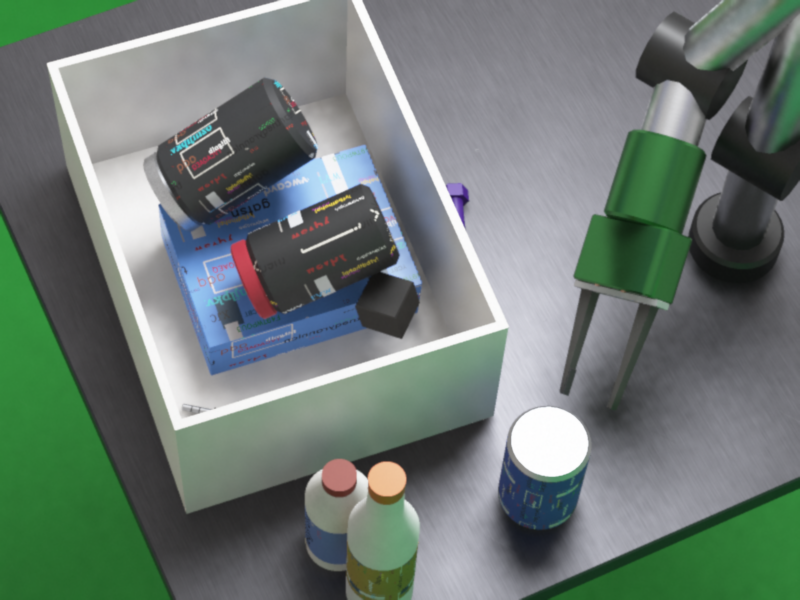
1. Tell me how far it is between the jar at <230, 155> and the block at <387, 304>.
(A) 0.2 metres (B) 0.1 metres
(A) 0.2 metres
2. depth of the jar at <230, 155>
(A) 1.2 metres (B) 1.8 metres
(B) 1.8 metres
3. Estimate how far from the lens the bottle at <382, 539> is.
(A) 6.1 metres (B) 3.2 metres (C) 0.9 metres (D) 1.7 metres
(D) 1.7 metres
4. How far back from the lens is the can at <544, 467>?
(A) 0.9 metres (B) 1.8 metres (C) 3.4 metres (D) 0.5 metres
(B) 1.8 metres
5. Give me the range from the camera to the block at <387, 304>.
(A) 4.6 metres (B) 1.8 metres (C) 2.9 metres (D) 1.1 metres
(B) 1.8 metres
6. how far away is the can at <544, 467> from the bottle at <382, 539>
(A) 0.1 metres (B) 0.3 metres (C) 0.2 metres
(C) 0.2 metres
